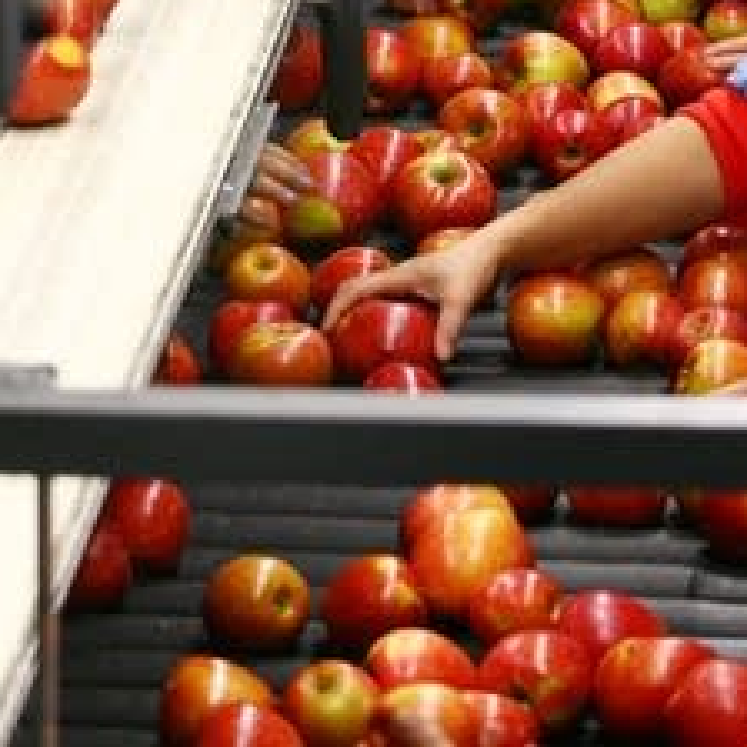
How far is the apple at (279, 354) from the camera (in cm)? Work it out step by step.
Endpoints: (225, 362), (334, 362)
Real span: about 12.5 cm
Span in pixels = 334 - 225 = 109 px
Focal length: about 3570 px
Depth = focal length * real span / span in pixels = 3570 * 12.5 / 109 = 409.4 cm
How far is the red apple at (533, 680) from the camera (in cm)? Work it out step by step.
Endpoints: (492, 644), (584, 712)
Real span: about 11.3 cm
Span in pixels = sqrt((584 - 492)^2 + (712 - 644)^2) = 114 px
Depth = focal length * real span / span in pixels = 3570 * 11.3 / 114 = 353.9 cm
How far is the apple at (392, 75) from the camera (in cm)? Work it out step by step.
Endpoints: (385, 26), (389, 113)
Real span: about 12.1 cm
Span in pixels = sqrt((389 - 385)^2 + (113 - 26)^2) = 87 px
Depth = focal length * real span / span in pixels = 3570 * 12.1 / 87 = 496.5 cm
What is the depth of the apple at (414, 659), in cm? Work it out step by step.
Endpoints: (365, 664), (474, 663)
Real span: about 10.8 cm
Span in pixels = sqrt((474 - 365)^2 + (664 - 663)^2) = 109 px
Depth = focal length * real span / span in pixels = 3570 * 10.8 / 109 = 353.7 cm
